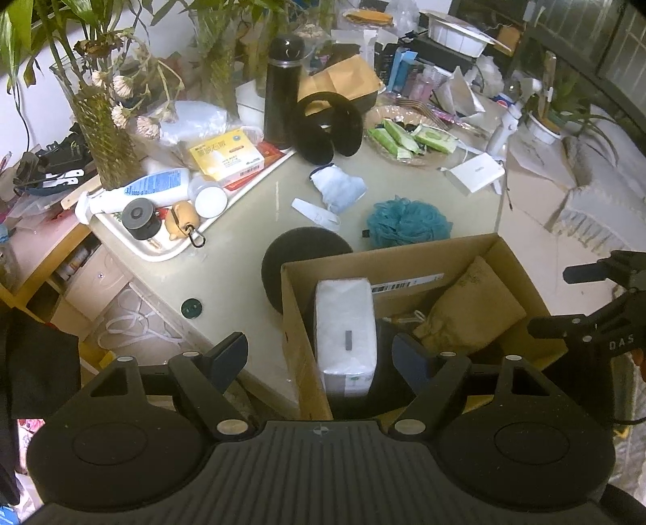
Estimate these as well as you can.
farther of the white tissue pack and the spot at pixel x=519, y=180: spot at pixel x=519, y=180
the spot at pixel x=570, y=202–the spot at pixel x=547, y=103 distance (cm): 90.8
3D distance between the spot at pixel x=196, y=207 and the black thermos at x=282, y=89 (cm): 25.2
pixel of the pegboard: Can't see any pegboard
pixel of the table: x=258, y=202
